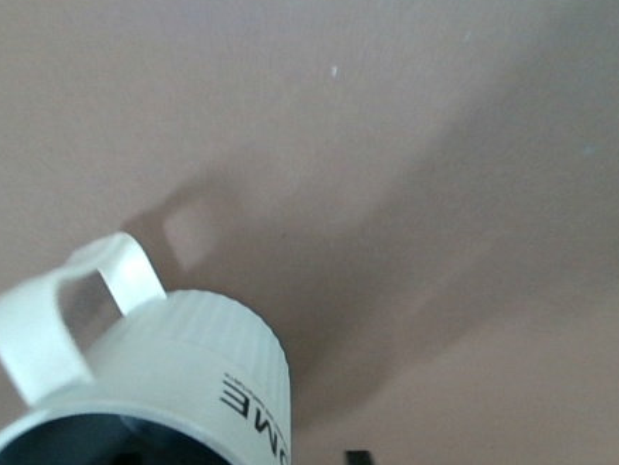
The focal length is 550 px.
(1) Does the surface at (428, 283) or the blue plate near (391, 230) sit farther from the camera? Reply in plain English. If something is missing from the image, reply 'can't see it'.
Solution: can't see it
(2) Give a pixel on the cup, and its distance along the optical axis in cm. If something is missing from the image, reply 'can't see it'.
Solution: (195, 359), 14.4 centimetres
